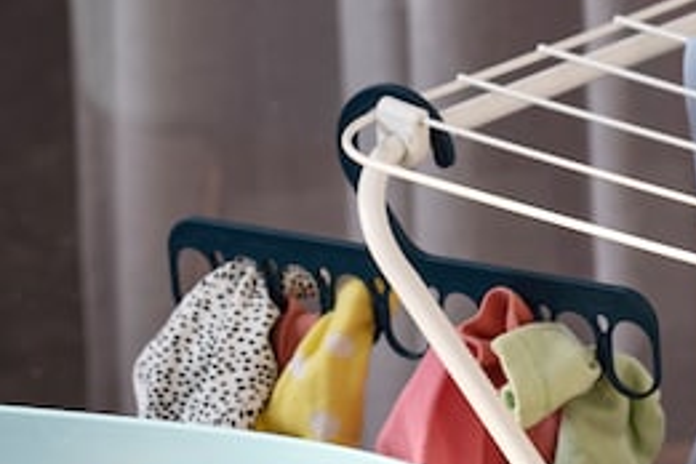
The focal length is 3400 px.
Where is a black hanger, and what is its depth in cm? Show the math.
Location: (430, 270)
Edge pixels: (180, 222), (660, 329)
Size in the image = √((660 − 180)² + (329 − 222)²) = 492 px
Real size ≈ 27.7 cm
Distance from the camera = focal length × real size / size in the image = 3400 × 27.7 / 492 = 191.4 cm
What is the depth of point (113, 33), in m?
2.51
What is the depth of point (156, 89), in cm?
251.0
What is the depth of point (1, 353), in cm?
260.6
